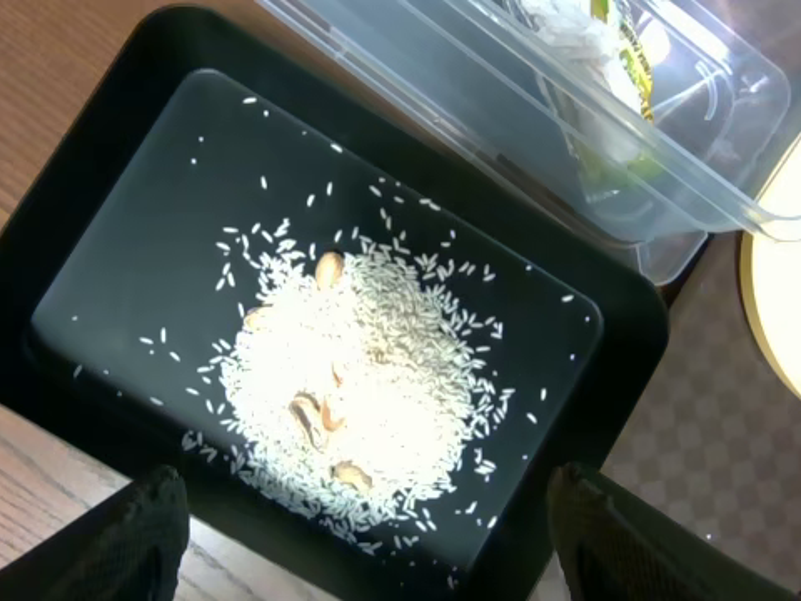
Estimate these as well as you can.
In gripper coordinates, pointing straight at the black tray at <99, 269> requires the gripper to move down.
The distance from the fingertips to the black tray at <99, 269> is 8.4 inches.
